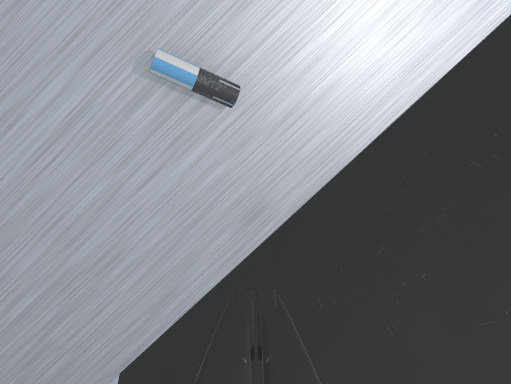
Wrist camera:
In this image, the battery sits on the gripper's left.
The left/right gap between the gripper fingers and the surface at <29, 350> measures 20.1 centimetres to the left.
In the gripper's forward direction, the gap from the tips to the battery measures 17.8 centimetres.
Distance from the claw tips to the surface at <114, 358> is estimated at 29.0 centimetres.
The left-right offset of the surface at <265, 4> with respect to the end effector is 1.2 centimetres to the right.
